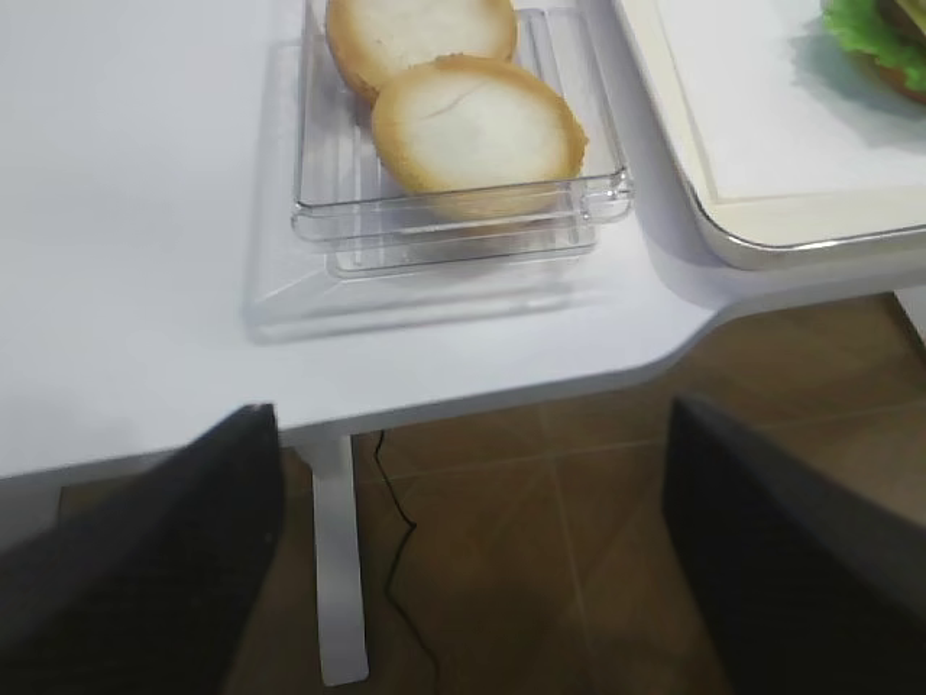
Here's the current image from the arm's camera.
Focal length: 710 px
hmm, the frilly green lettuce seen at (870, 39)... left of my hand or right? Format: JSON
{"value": "right"}
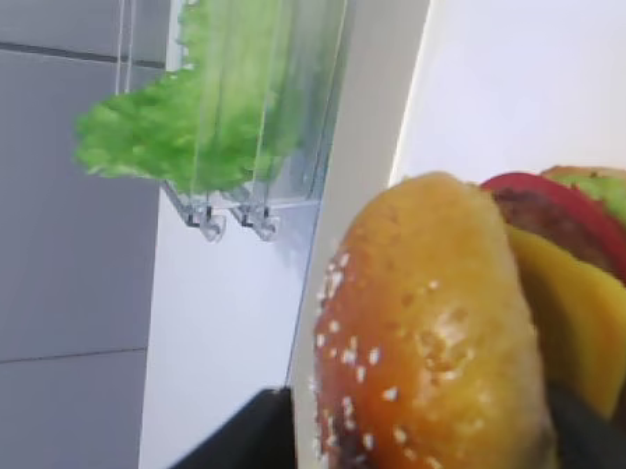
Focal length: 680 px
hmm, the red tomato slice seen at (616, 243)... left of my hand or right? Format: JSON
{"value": "right"}
